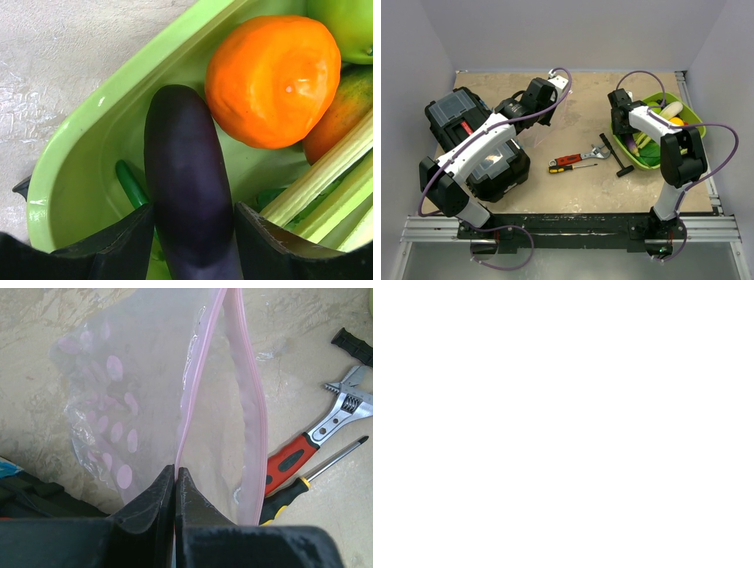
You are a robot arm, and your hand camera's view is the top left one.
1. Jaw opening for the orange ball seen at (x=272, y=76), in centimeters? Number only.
6.5
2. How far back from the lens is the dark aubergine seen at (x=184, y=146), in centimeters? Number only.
12.2
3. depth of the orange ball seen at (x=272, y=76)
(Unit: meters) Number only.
0.124
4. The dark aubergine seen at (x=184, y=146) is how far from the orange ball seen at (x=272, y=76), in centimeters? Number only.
5.5
